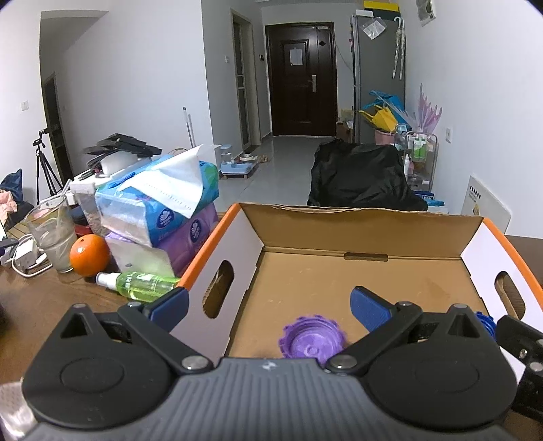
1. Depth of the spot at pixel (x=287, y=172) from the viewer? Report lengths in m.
2.7
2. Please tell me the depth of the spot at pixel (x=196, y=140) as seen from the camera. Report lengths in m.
2.5
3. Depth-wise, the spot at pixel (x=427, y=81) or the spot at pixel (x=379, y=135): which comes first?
spot at pixel (x=427, y=81)
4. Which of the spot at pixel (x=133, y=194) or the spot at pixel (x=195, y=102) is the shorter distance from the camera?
spot at pixel (x=133, y=194)
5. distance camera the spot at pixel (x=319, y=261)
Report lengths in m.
0.3
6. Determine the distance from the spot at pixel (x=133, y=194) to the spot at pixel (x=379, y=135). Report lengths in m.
2.4
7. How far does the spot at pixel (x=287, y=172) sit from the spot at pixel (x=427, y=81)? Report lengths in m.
1.7
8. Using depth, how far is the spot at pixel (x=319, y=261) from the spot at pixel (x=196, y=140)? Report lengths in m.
2.5
